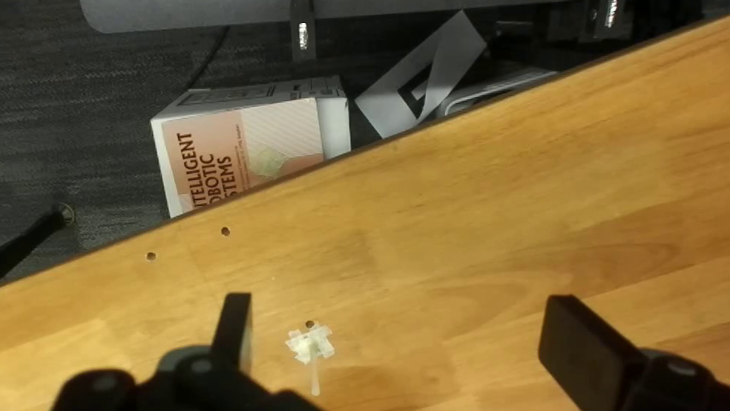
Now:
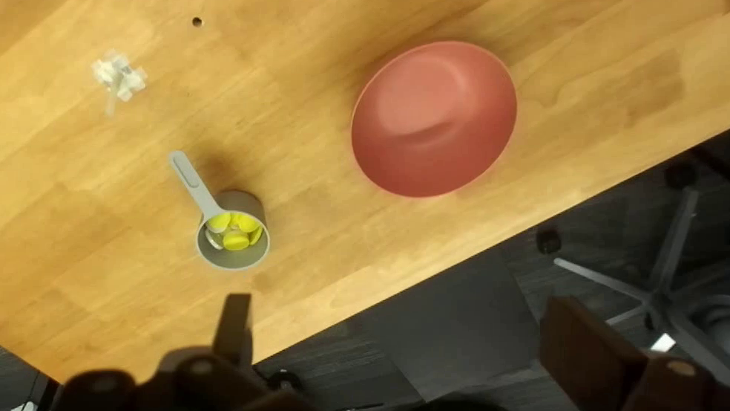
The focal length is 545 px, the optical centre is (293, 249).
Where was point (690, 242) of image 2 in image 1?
out of view
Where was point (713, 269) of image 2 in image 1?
out of view
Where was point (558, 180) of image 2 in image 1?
out of view
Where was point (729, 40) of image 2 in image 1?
out of view
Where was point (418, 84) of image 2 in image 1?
out of view
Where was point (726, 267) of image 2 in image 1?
out of view
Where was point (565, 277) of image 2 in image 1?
out of view
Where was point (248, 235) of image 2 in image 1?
out of view
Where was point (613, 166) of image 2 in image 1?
out of view
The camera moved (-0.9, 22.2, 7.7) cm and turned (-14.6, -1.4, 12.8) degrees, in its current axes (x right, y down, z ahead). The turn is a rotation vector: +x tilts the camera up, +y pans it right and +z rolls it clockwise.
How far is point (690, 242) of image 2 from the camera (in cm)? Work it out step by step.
Same point in image 1: out of view, so can't triangulate
Depth: about 167.2 cm
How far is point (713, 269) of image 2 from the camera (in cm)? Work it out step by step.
Same point in image 1: out of view, so can't triangulate
Depth: about 162.5 cm
